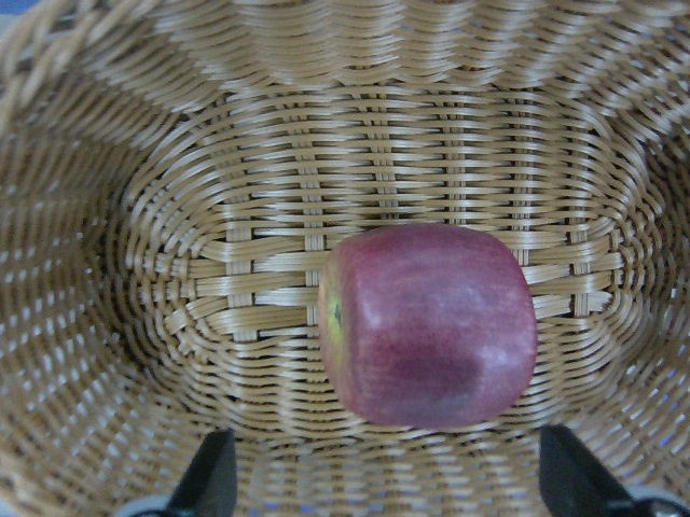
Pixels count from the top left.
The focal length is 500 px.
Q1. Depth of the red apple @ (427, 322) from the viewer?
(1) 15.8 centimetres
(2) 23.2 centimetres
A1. 1

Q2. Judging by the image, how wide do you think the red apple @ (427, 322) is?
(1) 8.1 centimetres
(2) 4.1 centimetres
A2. 1

